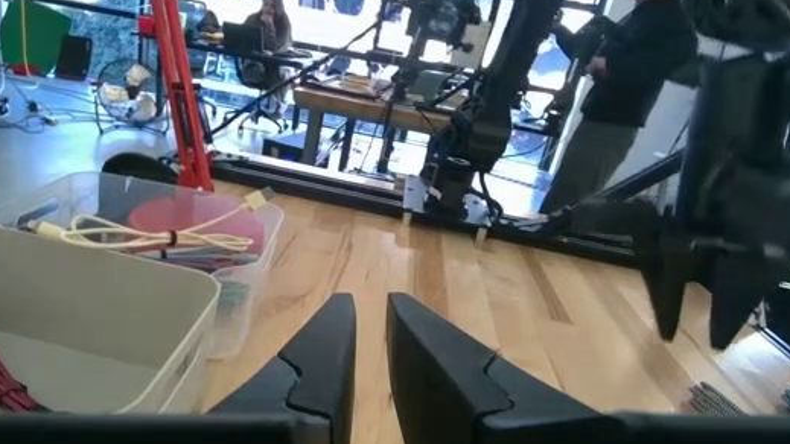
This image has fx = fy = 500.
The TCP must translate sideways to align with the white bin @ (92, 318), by 6.7 in left.
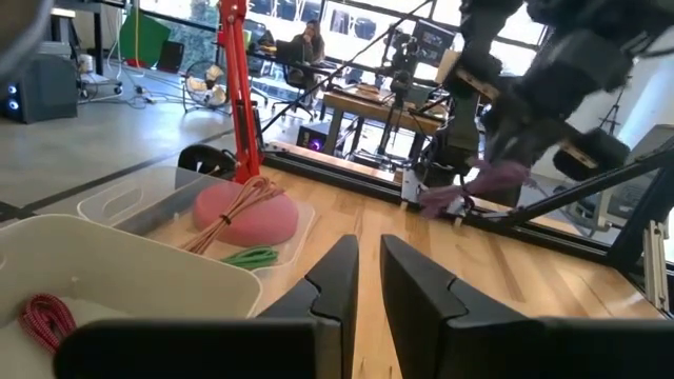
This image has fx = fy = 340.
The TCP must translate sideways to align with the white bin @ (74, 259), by 9.2 in left.
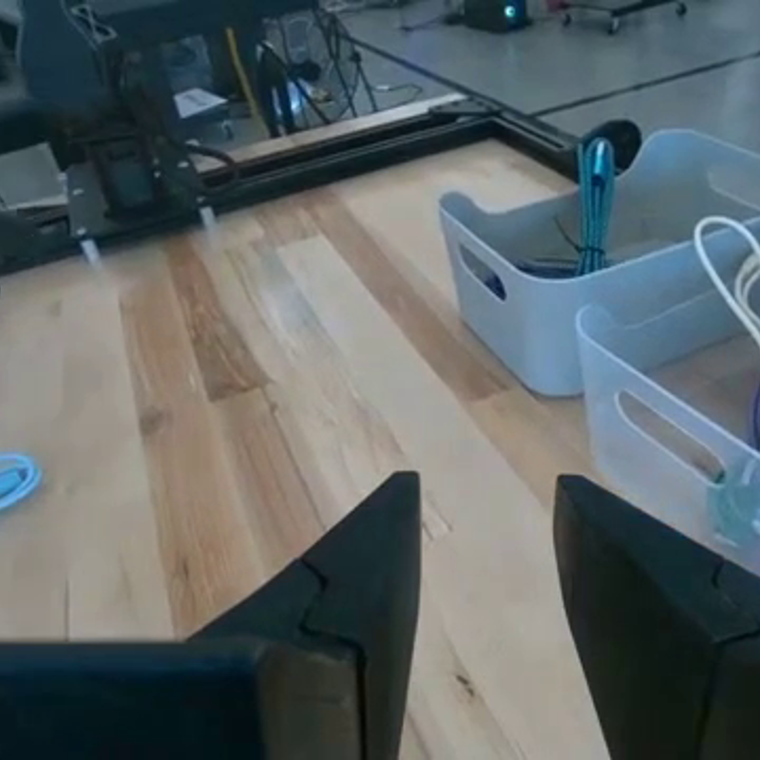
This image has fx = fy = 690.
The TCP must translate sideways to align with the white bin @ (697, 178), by 6.7 in right.
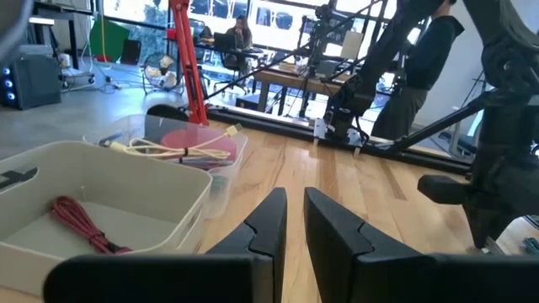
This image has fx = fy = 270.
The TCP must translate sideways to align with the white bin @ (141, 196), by 6.7 in left.
